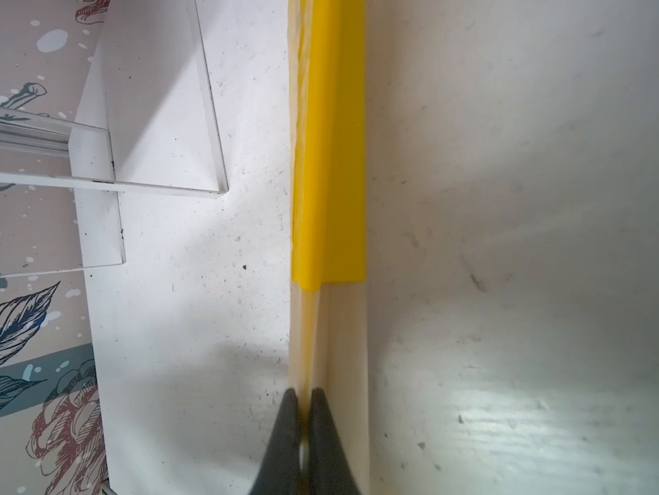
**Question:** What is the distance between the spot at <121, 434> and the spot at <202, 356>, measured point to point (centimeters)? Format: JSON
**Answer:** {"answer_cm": 35.7}

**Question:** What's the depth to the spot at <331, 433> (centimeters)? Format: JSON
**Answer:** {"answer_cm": 7.3}

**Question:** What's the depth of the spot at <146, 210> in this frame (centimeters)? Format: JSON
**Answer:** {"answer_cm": 33.5}

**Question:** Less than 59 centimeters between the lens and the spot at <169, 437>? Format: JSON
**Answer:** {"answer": true}

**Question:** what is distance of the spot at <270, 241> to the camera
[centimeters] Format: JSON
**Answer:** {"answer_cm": 19.8}

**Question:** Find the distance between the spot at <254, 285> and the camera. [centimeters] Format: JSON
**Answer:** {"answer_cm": 21.2}

